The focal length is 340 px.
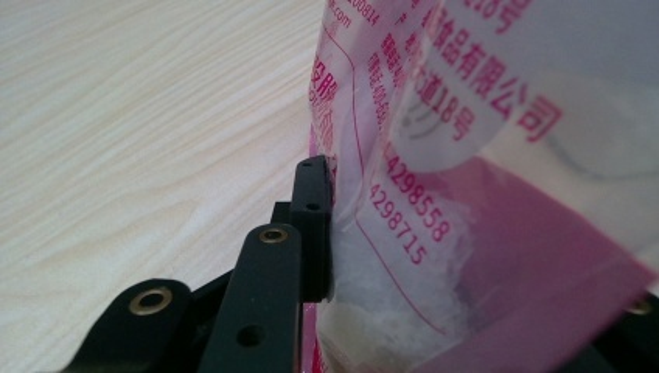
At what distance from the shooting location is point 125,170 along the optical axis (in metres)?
0.167

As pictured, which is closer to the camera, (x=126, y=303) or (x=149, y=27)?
(x=126, y=303)

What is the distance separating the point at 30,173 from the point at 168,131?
0.232 feet

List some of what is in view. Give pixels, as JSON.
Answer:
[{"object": "bag", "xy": [467, 193]}]

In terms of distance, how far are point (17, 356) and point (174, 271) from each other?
0.060 meters

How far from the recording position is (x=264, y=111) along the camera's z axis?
0.182 meters

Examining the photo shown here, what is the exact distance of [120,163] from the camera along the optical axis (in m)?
0.169

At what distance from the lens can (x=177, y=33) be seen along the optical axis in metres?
0.228

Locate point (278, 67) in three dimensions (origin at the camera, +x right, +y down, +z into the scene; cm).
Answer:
(-3.0, -7.1, 20.0)

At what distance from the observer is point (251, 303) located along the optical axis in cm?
5.8

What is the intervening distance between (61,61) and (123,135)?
96 mm

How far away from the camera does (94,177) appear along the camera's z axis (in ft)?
0.543

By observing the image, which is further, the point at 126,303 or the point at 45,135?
the point at 45,135

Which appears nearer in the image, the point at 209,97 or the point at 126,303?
the point at 126,303

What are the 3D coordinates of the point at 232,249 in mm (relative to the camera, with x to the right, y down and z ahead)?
(-40, 26, 140)

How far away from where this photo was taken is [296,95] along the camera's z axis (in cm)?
18.6

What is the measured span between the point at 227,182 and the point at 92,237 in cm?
6.3

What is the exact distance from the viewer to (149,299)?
6.3cm
